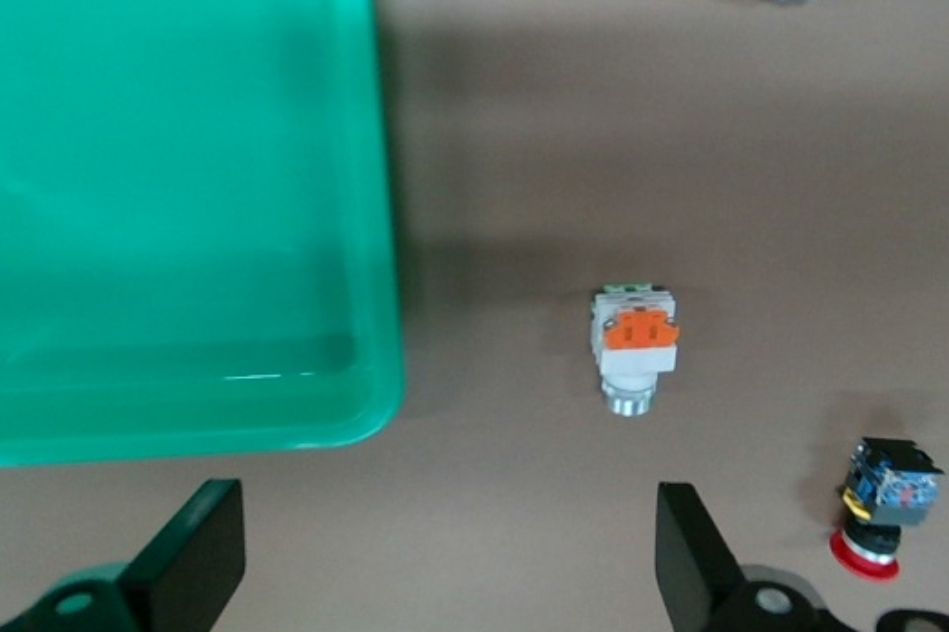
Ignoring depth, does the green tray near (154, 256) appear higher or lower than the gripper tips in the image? Higher.
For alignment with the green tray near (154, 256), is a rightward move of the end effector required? Nope.
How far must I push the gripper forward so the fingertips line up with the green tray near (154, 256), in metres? 0.174
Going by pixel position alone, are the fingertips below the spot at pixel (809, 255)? Yep.
